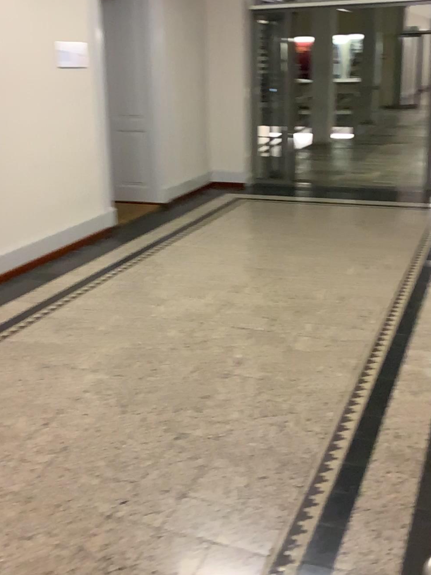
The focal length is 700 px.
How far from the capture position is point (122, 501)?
265cm

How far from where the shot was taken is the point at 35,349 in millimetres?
3975

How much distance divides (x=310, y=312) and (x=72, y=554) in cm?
239

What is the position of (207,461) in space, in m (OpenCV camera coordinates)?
(-0.03, 0.70, 2.88)

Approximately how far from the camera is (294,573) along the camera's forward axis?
2.28 meters

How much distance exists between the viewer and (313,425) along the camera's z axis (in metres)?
3.14

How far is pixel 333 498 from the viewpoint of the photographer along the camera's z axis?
263 centimetres

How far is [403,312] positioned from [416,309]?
11 cm

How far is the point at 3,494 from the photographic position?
8.89ft

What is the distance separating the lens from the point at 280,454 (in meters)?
2.92

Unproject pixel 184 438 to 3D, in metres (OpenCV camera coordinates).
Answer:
(-0.13, 0.64, 3.05)

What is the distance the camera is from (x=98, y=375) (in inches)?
143

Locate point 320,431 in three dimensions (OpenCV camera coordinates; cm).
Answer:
(45, 62, 309)

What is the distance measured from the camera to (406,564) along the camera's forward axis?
2284 millimetres
